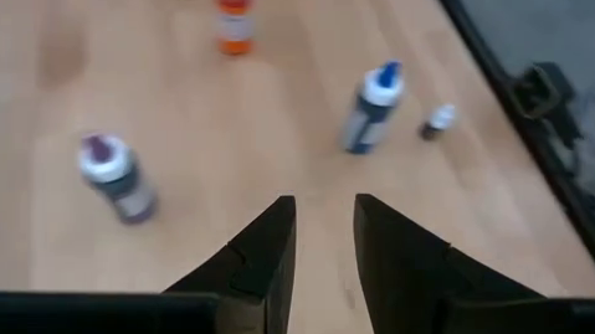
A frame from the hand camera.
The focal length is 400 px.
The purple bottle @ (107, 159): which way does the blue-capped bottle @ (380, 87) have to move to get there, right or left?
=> left
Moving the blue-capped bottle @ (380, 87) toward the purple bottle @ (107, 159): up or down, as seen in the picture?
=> down
